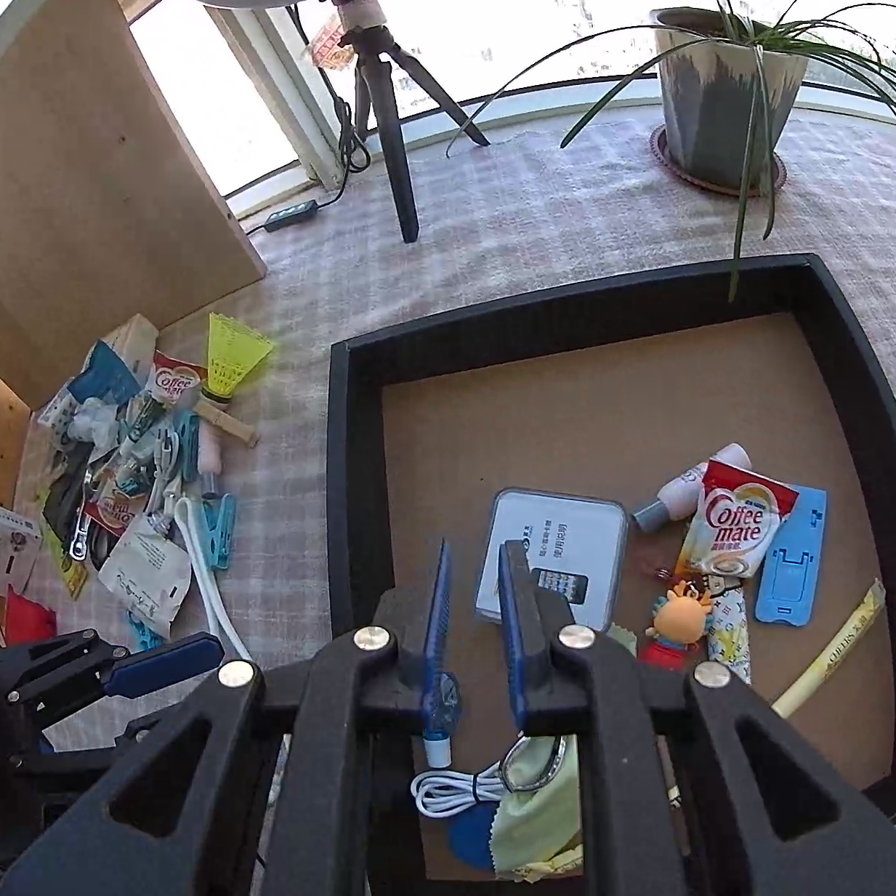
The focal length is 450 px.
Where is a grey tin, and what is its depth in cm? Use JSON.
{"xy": [555, 562], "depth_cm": 20.4}
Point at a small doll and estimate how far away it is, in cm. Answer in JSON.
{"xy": [676, 624], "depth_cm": 18.5}
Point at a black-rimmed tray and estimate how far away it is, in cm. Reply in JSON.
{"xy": [357, 497], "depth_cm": 23.2}
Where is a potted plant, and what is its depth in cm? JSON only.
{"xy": [727, 112], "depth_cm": 22.5}
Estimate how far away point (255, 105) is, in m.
0.339
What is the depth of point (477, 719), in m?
0.206
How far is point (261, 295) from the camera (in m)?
0.377
